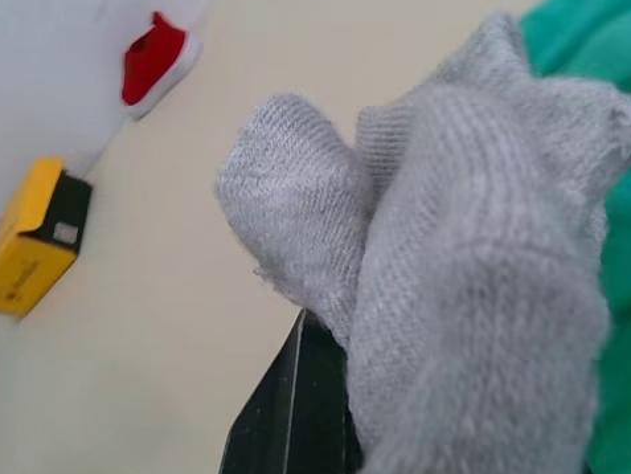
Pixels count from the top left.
- Quick check: how far is the spot at (262,412) from the spot at (531,102)?
1. 0.05 m 2. 0.09 m
- 1.
- What's the range from the camera to the spot at (401,101)?
1. 0.02 m 2. 0.07 m 3. 0.04 m 4. 0.13 m
- 2.
- Camera distance of the spot at (499,403)?
1. 0.05 m 2. 0.03 m
- 1.
- Depth-wise, how much farther is the spot at (582,48) than the spot at (337,403)?
1. 0.13 m 2. 0.05 m 3. 0.08 m
- 1.
